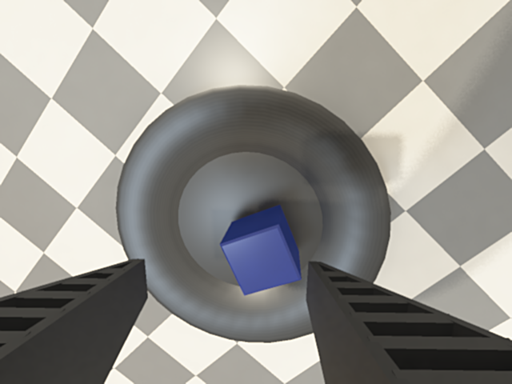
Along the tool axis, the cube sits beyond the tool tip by 0.05 m.
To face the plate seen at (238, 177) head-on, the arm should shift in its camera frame up.
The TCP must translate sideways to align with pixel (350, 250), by 0.07 m to the right.
